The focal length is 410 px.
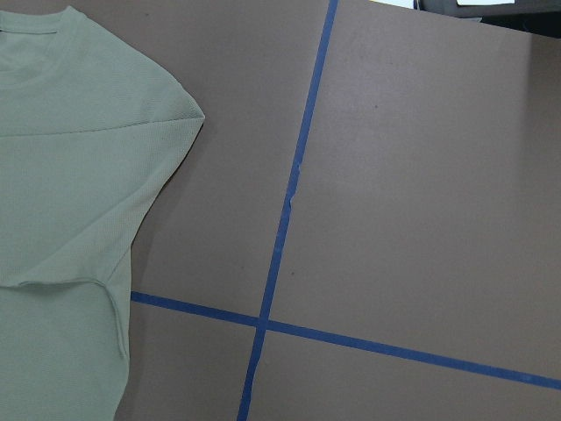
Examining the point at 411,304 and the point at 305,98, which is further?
the point at 305,98

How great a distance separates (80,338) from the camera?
413mm

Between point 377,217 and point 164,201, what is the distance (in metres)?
0.235

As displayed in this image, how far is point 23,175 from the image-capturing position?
444mm

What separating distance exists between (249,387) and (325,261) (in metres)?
0.150

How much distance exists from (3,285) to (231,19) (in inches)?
15.31

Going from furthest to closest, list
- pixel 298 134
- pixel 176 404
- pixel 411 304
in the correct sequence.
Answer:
pixel 298 134 → pixel 411 304 → pixel 176 404

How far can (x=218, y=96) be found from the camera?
18.48 inches

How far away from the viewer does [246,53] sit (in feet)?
1.576

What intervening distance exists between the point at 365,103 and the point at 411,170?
0.094 meters

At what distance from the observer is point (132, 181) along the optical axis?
17.55 inches

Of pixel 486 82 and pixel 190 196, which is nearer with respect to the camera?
pixel 190 196

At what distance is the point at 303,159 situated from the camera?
45.8 centimetres

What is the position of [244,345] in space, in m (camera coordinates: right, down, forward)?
(-0.039, 0.140, 0.418)

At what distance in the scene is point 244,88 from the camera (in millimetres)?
472

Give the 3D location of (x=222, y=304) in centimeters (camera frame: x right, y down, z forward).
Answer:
(-6.2, 10.0, 42.5)

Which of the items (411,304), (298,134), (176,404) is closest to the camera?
(176,404)

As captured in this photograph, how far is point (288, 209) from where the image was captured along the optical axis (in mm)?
446

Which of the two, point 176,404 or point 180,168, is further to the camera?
point 180,168

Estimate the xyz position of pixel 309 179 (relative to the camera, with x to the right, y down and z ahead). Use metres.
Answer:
(0.032, -0.033, 0.453)

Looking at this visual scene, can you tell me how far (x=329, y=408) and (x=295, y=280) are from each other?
0.431 ft

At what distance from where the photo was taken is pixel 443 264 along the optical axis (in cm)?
44.0

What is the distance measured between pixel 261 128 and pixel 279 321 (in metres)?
0.214
